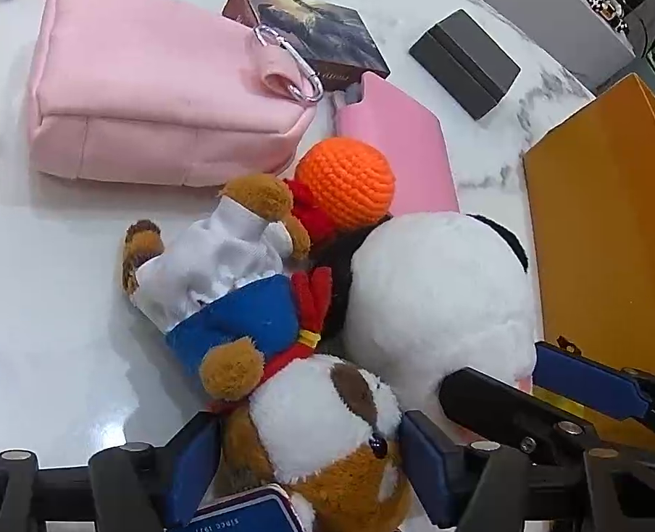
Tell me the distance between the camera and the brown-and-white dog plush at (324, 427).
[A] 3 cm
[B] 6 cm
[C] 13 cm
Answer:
[C]
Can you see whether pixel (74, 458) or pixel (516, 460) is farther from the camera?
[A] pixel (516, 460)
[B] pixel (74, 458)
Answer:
[B]
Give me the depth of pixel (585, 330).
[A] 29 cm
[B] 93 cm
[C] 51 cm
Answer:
[A]
